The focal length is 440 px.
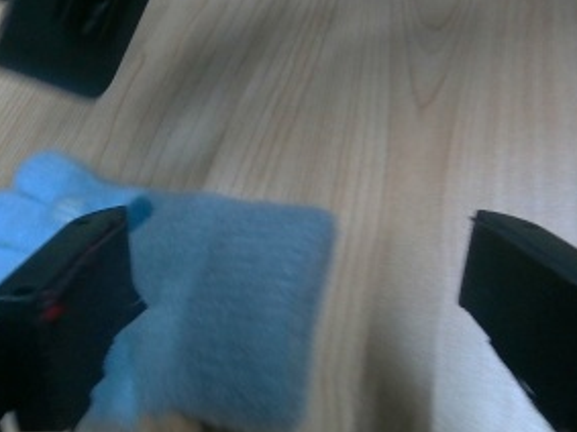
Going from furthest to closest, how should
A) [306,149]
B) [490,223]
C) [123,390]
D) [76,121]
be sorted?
[76,121], [306,149], [123,390], [490,223]

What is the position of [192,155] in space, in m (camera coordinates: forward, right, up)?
(0.174, -0.038, 0.024)

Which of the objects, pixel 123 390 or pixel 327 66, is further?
pixel 327 66

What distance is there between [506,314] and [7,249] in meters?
0.146

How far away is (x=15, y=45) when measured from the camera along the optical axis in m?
0.087

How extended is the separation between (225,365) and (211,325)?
0.012m

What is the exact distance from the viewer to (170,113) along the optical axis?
18.7 centimetres

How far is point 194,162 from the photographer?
0.173m

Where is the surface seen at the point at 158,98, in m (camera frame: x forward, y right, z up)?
(0.192, -0.058, 0.052)

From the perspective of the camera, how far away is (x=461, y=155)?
0.163 metres

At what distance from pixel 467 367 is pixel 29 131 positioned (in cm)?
19.5

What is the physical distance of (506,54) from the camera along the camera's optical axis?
0.185 metres

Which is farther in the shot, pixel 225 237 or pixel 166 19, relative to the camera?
pixel 166 19

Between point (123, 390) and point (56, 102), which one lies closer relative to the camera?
point (123, 390)

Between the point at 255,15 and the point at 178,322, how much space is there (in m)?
0.157

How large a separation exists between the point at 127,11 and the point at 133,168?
0.088m

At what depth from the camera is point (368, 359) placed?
0.130m

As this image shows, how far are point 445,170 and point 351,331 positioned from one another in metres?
0.068

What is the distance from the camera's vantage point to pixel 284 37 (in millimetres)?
204

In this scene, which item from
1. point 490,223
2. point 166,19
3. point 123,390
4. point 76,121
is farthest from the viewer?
point 166,19

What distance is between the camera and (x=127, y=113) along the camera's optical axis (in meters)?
0.190

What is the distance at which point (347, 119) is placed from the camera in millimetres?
176

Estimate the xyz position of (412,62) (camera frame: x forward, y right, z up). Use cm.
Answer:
(18.8, 5.1, 6.4)
